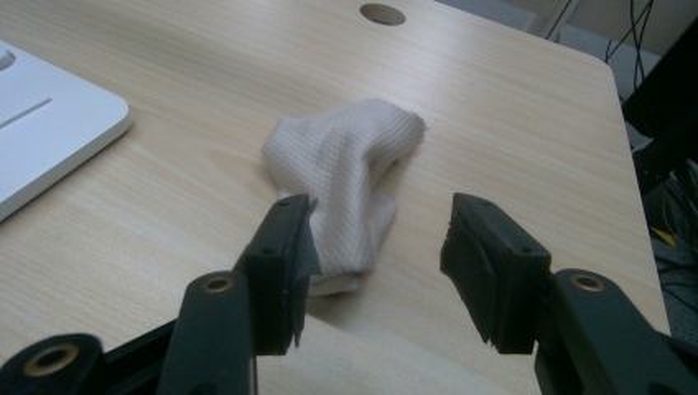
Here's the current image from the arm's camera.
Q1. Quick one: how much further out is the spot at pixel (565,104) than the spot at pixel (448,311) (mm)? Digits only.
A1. 147

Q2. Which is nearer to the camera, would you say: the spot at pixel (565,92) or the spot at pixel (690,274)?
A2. spot at pixel (565,92)

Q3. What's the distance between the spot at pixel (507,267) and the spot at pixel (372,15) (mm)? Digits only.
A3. 364

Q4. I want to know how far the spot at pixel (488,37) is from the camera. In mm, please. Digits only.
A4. 386

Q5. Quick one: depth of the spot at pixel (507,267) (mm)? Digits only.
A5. 72

